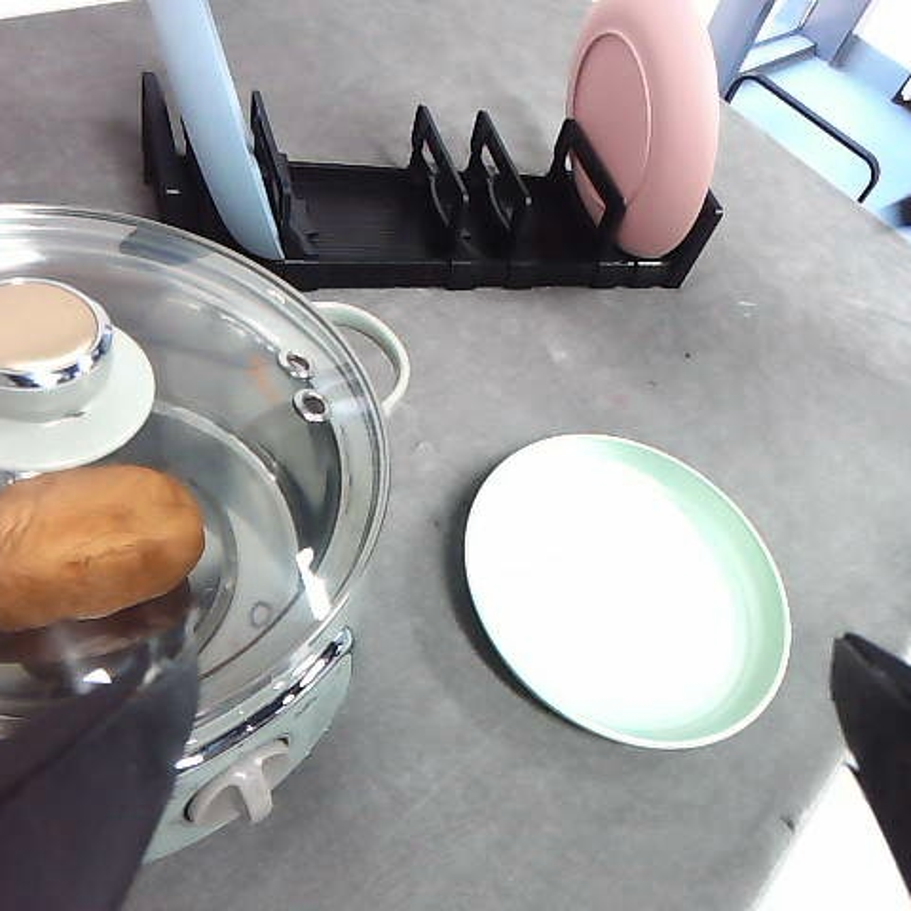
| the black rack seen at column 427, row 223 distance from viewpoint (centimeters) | 67.4 |
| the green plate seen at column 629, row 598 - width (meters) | 0.207 |
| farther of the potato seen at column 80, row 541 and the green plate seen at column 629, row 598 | green plate |
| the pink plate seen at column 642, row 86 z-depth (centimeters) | 59.8 |
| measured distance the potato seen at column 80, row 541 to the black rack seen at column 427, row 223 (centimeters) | 41.2 |
